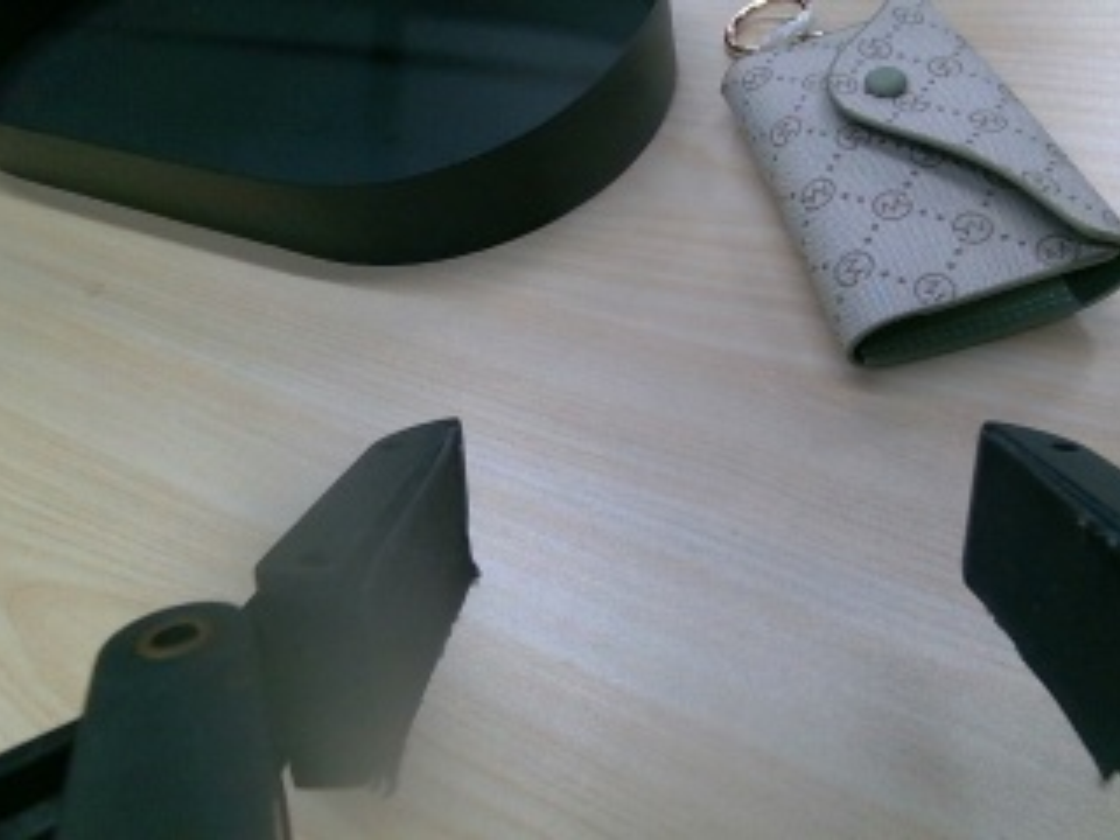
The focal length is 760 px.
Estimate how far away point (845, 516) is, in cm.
15.4
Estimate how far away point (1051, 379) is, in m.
0.16
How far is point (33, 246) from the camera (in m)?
0.25
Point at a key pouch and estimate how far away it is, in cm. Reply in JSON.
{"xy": [964, 239], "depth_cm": 16.2}
